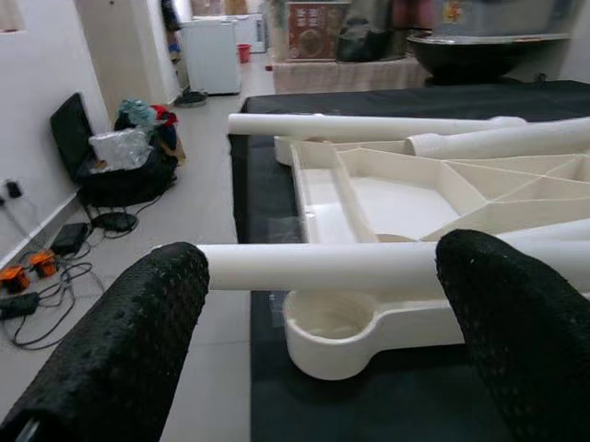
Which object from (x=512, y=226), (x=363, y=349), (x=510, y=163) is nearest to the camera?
(x=363, y=349)

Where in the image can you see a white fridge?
(213, 55)

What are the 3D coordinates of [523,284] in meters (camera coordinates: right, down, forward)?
(0.043, 0.012, 0.070)

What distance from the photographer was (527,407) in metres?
0.07

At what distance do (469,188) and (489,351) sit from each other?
29.4cm

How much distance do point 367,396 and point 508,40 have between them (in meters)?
0.94

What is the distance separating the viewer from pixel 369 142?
424mm

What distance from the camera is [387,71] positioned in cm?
117.2

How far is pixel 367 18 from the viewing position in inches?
43.48

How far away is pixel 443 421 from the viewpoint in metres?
0.18

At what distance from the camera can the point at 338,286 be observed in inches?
7.79

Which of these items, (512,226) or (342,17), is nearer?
(512,226)

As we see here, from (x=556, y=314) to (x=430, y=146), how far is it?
36.3 cm

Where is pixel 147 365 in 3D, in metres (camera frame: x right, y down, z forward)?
(-0.027, 0.025, 0.066)

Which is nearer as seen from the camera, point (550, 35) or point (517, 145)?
point (517, 145)

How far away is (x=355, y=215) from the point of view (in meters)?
0.31

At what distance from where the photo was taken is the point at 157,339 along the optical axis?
0.231 ft

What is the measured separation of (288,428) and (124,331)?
14.9cm
